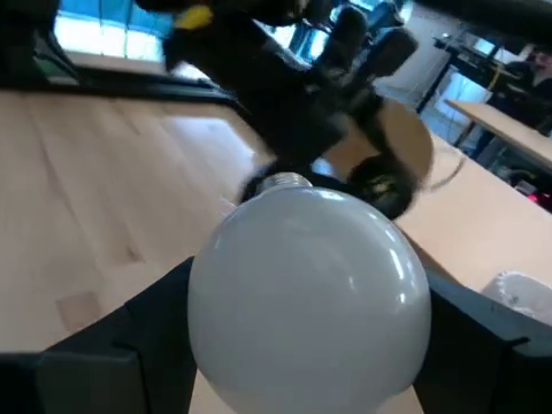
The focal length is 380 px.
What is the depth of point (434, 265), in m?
0.615
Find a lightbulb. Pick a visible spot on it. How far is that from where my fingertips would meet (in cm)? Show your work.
Where the fingertips would meet: pixel (299, 272), depth ≈ 10.9 cm
Lightbulb: pixel (308, 300), depth ≈ 7.2 cm
Forward = object depth - fingertip depth = 7.2 - 10.9 = -3.7 cm
Right of the fingertips ≈ -0.2 cm
Down from the fingertips ≈ -0.1 cm
Distance = √(forward² + right² + down²) = √((-3.7)² + (-0.2)² + (-0.1)²) = 3.7 cm
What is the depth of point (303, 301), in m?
0.072
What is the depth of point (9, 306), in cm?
28.7
